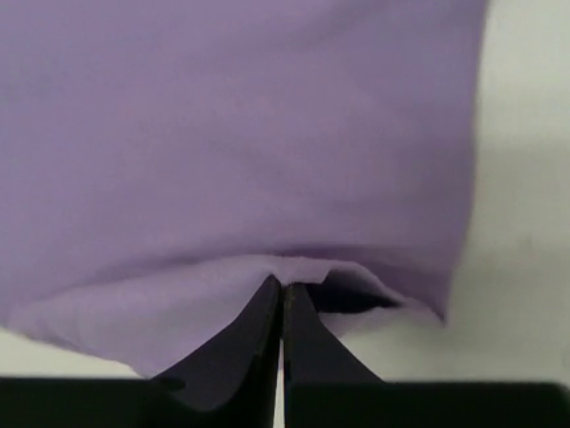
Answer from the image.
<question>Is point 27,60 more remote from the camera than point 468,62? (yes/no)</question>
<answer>yes</answer>
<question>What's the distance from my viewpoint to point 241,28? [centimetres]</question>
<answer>18.8 centimeters</answer>
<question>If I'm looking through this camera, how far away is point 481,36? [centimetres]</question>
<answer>17.0 centimeters</answer>
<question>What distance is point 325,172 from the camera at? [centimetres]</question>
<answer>19.9 centimeters</answer>
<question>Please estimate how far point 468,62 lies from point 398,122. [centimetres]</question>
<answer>3.1 centimeters</answer>
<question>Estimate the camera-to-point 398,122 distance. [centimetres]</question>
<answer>18.7 centimeters</answer>
